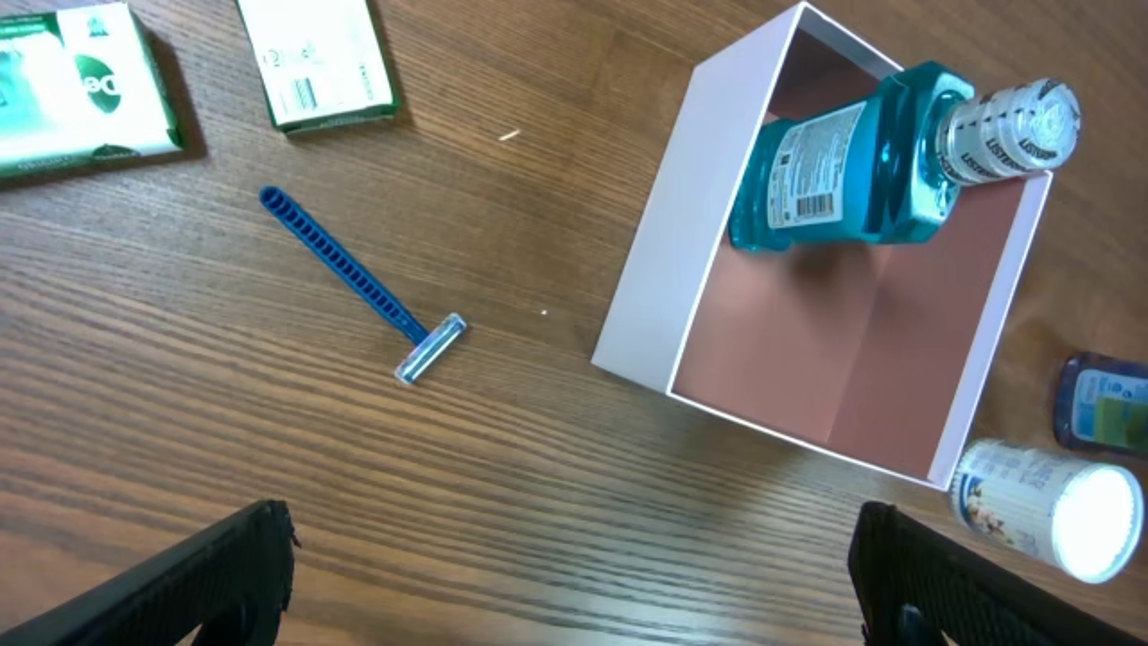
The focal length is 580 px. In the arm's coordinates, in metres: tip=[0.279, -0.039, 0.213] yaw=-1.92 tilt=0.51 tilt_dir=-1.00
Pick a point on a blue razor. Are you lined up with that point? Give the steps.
Blue razor: pixel (433, 341)
Spot straight below the gripper: (435, 361)
Offset right in the image ≈ -0.002 m
Offset up in the image ≈ 0.012 m
Image right, in the arm's axes = (cos(yaw), sin(yaw)) = (cos(-1.92), sin(-1.92)) = (-0.342, -0.940)
Image up, in the arm's axes = (-sin(yaw), cos(yaw)) = (0.940, -0.342)
Move = offset right × image right + offset up × image up = -0.002 × (-0.342, -0.940) + 0.012 × (0.940, -0.342) = (0.012, -0.002) m
Target = tip + move = (0.279, -0.039) + (0.012, -0.002) = (0.291, -0.041) m
Length of the move = √(0.012² + (-0.002)²) = 0.012 m
Lined up (within 0.02 m)? 0.012 < 0.02, so yes
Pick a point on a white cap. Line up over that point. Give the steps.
White cap: pixel (1010, 131)
Spot straight below the gripper: (435, 361)
Offset right in the image ≈ 0.184 m
Offset up in the image ≈ 0.098 m
Image right, in the arm's axes = (cos(yaw), sin(yaw)) = (cos(-1.92), sin(-1.92)) = (-0.342, -0.940)
Image up, in the arm's axes = (-sin(yaw), cos(yaw)) = (0.940, -0.342)
Move = offset right × image right + offset up × image up = 0.184 × (-0.342, -0.940) + 0.098 × (0.940, -0.342) = (0.029, -0.206) m
Target = tip + move = (0.279, -0.039) + (0.029, -0.206) = (0.308, -0.245) m
Length of the move = √(0.029² + (-0.206)²) = 0.208 m
Already lined up (within 0.02 m)? 0.208 ≥ 0.02, so no
